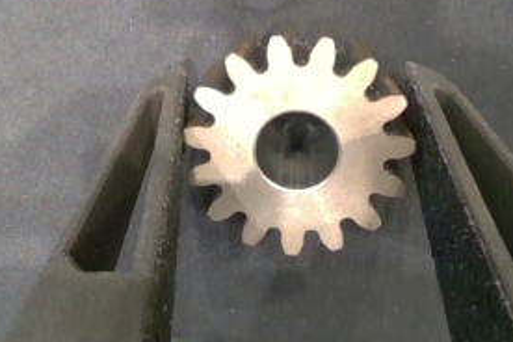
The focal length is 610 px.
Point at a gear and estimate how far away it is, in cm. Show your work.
Location: (296, 142)
Edge pixels: (300, 65), (300, 249)
Size in the image = 249 - 65 = 184 px
Physical size ~ 3.6 cm
Depth = focal length * physical size / size in the image = 610 * 3.6 / 184 = 11.9 cm
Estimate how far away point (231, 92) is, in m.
0.117
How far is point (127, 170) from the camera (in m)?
0.095
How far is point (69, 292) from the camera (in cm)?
7.2
